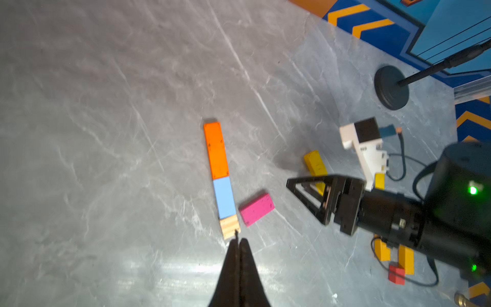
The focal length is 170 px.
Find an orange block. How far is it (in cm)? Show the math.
Pixel: (213, 136)
Edge pixels: (211, 123), (221, 177)
Span in pixels = sqrt((221 - 211)^2 + (177 - 123)^2) = 55 px
True span: about 8.8 cm
Depth = focal length * true span / span in pixels = 170 * 8.8 / 55 = 27.2 cm
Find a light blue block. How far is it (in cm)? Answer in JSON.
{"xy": [222, 184], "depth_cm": 28.7}
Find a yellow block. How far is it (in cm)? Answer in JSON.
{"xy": [312, 158], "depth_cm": 34.9}
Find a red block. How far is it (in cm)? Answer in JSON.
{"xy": [396, 279], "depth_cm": 37.8}
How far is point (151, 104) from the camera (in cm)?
28.2
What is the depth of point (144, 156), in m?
0.270
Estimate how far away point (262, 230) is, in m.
0.314
